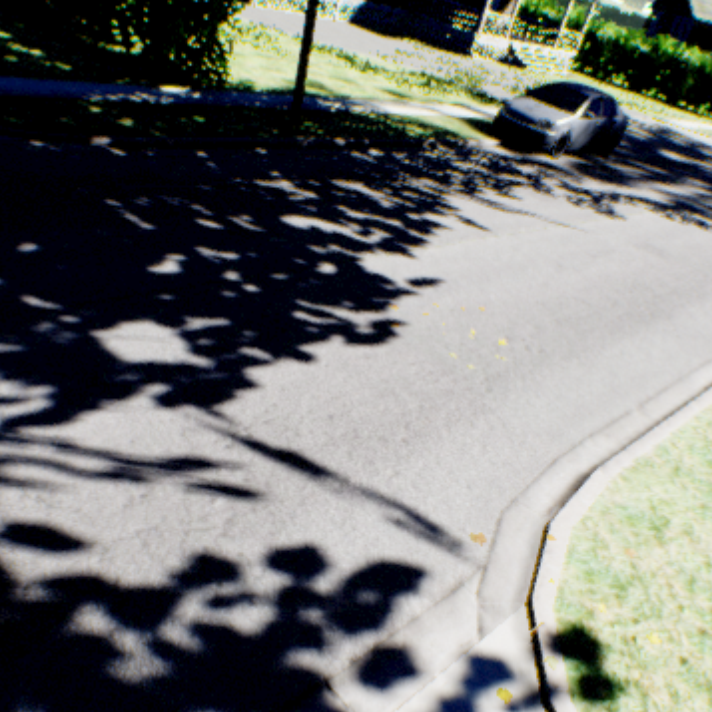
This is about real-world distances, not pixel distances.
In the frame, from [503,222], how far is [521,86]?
21115 millimetres

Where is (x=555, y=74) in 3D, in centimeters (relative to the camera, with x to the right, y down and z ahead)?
(1132, -1562, 3904)

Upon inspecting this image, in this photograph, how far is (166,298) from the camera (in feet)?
22.5

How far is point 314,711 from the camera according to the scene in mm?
3313

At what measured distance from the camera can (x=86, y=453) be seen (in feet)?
15.2

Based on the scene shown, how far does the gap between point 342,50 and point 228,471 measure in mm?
23506

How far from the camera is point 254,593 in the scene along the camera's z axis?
3.90 metres

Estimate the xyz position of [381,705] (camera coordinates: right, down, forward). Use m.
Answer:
(0.15, 2.02, 3.44)

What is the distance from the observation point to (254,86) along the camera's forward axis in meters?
16.9

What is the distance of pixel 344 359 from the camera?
667 centimetres

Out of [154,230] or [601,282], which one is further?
[601,282]

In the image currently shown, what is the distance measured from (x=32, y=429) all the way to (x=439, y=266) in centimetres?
634

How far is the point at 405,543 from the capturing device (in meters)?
4.59

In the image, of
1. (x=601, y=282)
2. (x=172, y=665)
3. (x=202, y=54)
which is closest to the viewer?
(x=172, y=665)

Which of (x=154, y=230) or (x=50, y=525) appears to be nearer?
(x=50, y=525)

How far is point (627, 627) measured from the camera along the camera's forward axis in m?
4.28

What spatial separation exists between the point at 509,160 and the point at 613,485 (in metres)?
12.8

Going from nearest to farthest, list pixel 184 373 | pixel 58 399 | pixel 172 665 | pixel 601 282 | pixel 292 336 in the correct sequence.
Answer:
pixel 172 665 < pixel 58 399 < pixel 184 373 < pixel 292 336 < pixel 601 282

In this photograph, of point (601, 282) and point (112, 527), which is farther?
point (601, 282)

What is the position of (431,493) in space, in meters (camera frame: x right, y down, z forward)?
(0.62, 1.15, 5.15)

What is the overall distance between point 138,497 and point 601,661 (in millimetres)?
3324

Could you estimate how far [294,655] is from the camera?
11.8ft

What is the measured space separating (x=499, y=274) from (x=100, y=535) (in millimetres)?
7393
